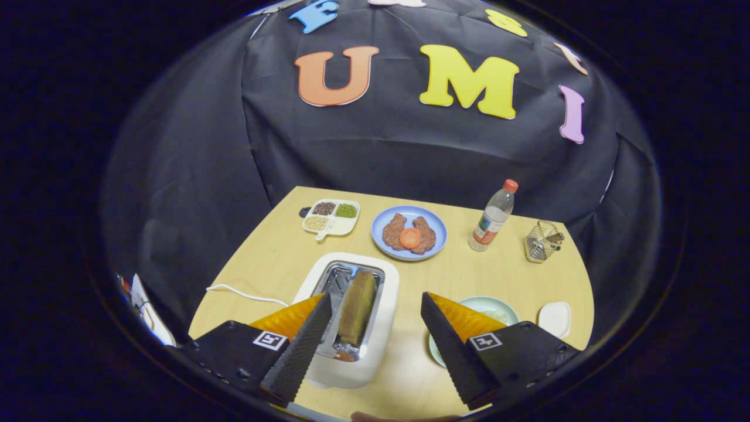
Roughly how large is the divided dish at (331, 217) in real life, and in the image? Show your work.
Physical span ≈ 15.7 cm
Edge pixels: (303, 219), (357, 219)
Span in pixels = 357 - 303 = 54 px
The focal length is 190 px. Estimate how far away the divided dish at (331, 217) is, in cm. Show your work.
Depth = focal length × physical span / span in pixels = 190 × 15.7 / 54 = 55.2 cm
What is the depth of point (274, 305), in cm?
30.6
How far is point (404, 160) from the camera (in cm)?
67.3
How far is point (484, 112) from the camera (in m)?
0.49
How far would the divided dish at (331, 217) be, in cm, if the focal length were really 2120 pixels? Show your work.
Depth = focal length × physical span / span in pixels = 2120 × 15.7 / 54 = 616.4 cm
